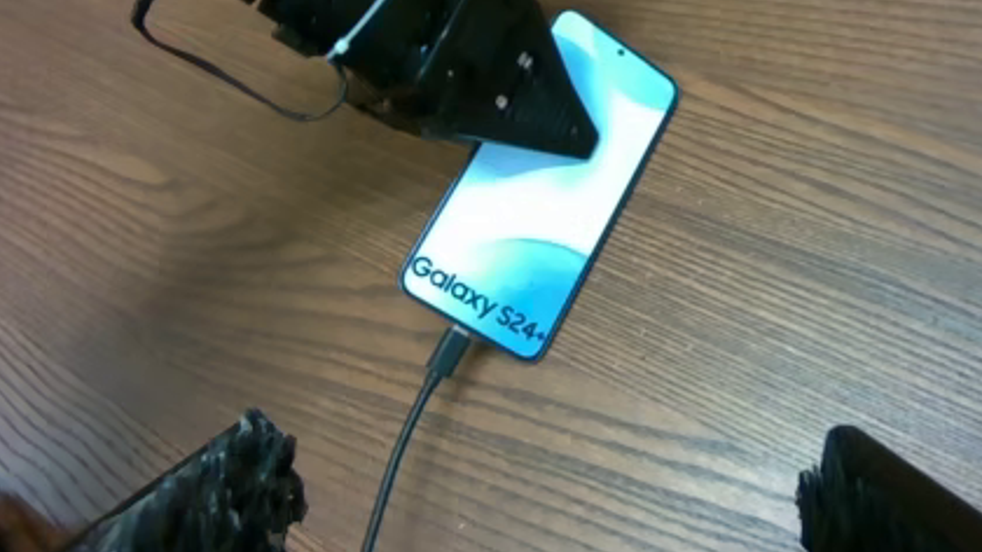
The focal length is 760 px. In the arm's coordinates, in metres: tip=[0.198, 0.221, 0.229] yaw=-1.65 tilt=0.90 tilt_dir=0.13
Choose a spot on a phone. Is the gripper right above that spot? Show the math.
Phone: pixel (527, 214)
Where the gripper would land: (716, 517)
Gap right in the picture: about -0.077 m
Gap up in the picture: about 0.132 m
Picture right, in the arm's axes = (cos(yaw), sin(yaw)) = (cos(-1.65), sin(-1.65)) = (-0.079, -0.997)
Picture up, in the arm's axes = (-sin(yaw), cos(yaw)) = (0.997, -0.079)
Move = gap right * picture right + gap up * picture up = -0.077 * (-0.079, -0.997) + 0.132 * (0.997, -0.079) = (0.138, 0.066) m
Target = tip + move = (0.198, 0.221) + (0.138, 0.066) = (0.336, 0.287) m
Distance to move = sqrt(0.138^2 + 0.066^2) = 0.153 m
Lined up (within 0.02 m)? 0.153 >= 0.02, so no
